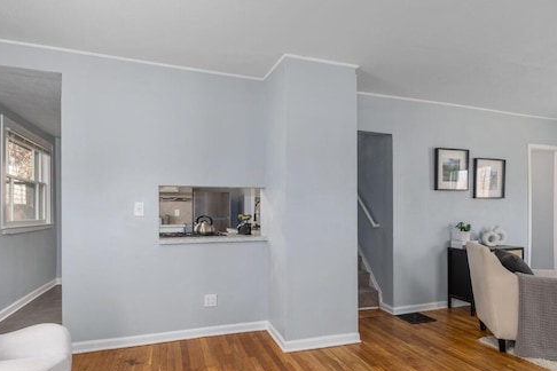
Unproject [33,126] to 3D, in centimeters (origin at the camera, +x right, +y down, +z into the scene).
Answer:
(-316, -75, 480)

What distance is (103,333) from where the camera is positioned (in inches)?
117

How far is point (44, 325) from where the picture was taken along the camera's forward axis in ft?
6.08

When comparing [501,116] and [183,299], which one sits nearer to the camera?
[183,299]

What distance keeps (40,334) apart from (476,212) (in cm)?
454

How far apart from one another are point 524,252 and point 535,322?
7.32 feet

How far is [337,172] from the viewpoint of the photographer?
10.4 ft

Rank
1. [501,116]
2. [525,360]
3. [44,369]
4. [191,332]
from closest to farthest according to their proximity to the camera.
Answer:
[44,369], [525,360], [191,332], [501,116]

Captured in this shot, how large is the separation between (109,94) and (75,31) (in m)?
0.55

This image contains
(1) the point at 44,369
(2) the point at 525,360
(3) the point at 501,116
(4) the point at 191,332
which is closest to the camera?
(1) the point at 44,369

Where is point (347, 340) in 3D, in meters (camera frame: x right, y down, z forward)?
(0.60, 1.35, 3.08)

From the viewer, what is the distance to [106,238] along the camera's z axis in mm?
3029

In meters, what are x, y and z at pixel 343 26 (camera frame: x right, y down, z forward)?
(0.45, -1.09, 2.59)

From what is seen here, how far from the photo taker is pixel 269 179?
11.2ft

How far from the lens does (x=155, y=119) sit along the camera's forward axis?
321cm

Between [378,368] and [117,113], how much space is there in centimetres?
289

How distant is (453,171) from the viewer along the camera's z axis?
434cm

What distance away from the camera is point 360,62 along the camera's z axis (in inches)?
126

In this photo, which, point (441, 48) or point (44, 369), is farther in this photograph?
point (441, 48)

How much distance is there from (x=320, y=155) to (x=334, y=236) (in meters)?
0.71

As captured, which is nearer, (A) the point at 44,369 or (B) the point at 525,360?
(A) the point at 44,369

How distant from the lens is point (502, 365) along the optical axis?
259 cm

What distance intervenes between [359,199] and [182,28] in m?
3.06
